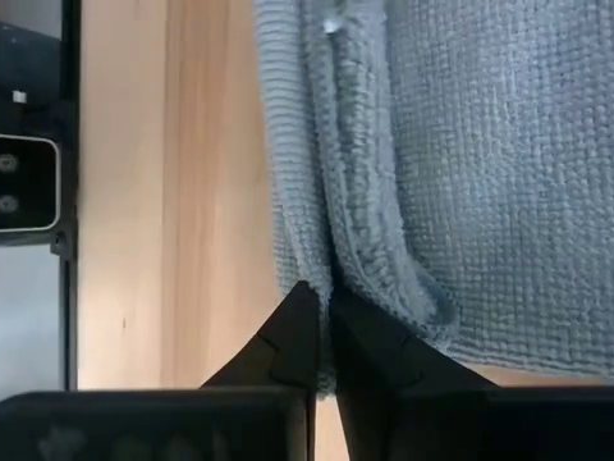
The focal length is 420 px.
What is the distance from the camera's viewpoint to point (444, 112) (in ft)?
0.331

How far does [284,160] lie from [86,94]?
13.3cm

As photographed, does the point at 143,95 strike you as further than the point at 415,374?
Yes

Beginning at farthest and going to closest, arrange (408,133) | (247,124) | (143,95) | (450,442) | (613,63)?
(143,95) > (247,124) > (408,133) > (613,63) > (450,442)

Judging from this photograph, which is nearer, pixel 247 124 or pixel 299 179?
pixel 299 179

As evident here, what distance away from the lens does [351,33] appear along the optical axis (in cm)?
10.6

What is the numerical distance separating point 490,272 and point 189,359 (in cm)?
11.8

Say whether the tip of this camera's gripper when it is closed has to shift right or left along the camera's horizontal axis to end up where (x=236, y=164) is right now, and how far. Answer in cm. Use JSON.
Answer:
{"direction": "left", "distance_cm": 3.1}

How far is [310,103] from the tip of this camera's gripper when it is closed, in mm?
53

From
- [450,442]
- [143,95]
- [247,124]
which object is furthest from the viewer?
[143,95]

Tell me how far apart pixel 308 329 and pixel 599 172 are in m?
0.067

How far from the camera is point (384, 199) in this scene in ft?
0.342

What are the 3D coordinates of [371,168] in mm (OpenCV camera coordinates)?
(16, -15, 104)

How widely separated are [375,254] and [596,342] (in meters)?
0.049

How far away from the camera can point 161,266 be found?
168 millimetres

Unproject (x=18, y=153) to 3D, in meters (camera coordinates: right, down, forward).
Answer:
(-0.126, -0.034, 0.175)

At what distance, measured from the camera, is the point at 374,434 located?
0.229ft

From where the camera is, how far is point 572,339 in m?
0.089

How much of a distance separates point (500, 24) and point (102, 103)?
0.531ft

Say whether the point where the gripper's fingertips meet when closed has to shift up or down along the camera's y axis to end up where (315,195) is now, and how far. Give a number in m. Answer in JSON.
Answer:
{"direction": "up", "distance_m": 0.028}

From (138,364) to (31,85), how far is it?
0.456 feet

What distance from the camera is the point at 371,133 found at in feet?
0.345

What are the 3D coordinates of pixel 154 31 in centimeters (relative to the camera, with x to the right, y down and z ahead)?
(-6.0, -7.8, 15.9)

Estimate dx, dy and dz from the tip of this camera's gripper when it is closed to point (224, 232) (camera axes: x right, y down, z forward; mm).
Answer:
(-36, -18, 37)

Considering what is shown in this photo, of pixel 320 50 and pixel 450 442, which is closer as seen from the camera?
pixel 450 442

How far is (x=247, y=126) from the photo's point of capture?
5.38 inches

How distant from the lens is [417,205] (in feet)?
0.347
